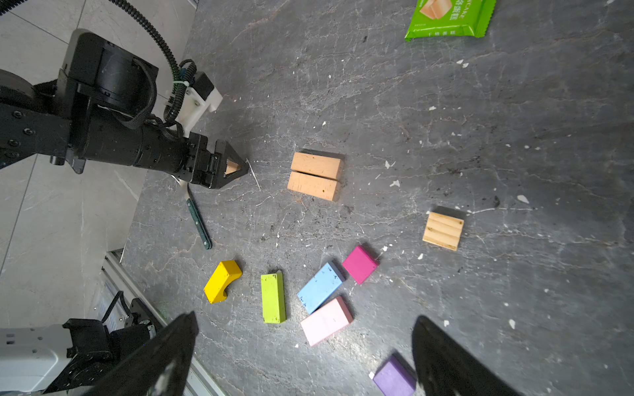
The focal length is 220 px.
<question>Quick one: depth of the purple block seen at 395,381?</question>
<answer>Depth: 21.8 centimetres.</answer>
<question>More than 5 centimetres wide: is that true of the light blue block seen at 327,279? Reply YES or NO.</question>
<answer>NO</answer>
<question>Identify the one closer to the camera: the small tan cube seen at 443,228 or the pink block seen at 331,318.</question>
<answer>The small tan cube, I think.</answer>
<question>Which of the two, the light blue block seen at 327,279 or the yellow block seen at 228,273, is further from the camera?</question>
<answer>The yellow block is further.</answer>
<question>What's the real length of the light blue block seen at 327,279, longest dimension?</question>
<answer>Somewhere around 6.4 centimetres.</answer>
